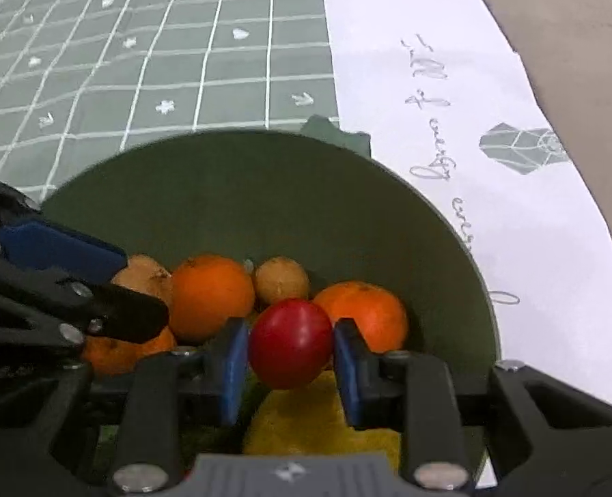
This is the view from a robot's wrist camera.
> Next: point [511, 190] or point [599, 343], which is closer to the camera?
point [599, 343]
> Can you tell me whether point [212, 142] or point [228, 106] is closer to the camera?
point [212, 142]
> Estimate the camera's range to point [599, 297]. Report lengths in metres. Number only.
0.246
